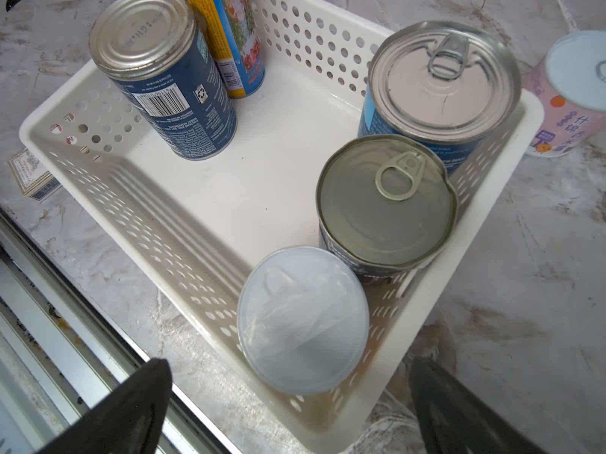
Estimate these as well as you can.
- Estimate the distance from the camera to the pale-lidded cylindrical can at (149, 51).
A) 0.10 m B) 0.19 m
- B) 0.19 m
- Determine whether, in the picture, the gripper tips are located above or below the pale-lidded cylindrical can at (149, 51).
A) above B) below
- B) below
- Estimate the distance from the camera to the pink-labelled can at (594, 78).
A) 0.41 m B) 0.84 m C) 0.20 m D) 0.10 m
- C) 0.20 m
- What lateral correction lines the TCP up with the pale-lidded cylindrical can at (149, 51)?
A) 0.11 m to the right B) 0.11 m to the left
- B) 0.11 m to the left
